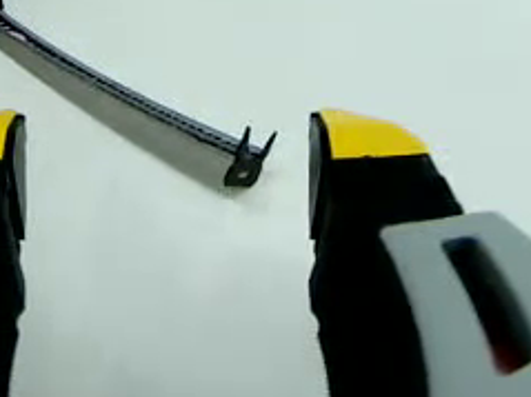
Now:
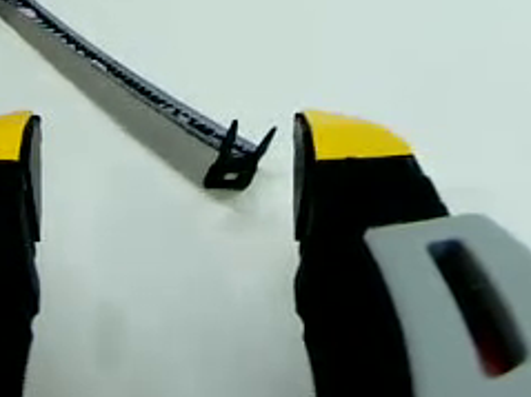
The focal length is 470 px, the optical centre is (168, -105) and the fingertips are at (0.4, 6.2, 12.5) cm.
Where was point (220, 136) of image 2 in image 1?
[231, 142]
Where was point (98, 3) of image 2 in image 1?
[84, 27]
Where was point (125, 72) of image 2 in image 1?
[125, 89]
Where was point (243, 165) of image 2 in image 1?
[251, 166]
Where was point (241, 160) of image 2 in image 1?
[250, 162]
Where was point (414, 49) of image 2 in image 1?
[386, 66]
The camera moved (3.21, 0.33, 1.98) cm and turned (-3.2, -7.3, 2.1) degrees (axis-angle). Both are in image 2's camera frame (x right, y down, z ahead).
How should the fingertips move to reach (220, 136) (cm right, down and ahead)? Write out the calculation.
In image 1: (231, 142)
Lens distortion: noticeable, but triangulation still works here
Without the rotation = (231, 142) rotated by (3.2, 7.3, -2.1) degrees = (299, 112)
Disparity in x = 299 - 220 = 79 px
Pixels from centre = 299 - 168 = 131 px
Depth = (focal length · move right - pixels from centre · move ahead) / disparity = (470 · 3.21 - 131 · 1.98) / 79 = (1508.7 - 259.38) / 79 = 1249.32 / 79 = 15.8 cm
Right of the camera ≈ 2.0 cm
Down from the camera ≈ 9.0 cm
From the fingertips = (right, down, depth) - fingertips = (2.0, 9.0, 15.8) - (0.4, 6.2, 12.5) = (1.6, 2.8, 3.3) cm
Is that point where the fingertips would close? no
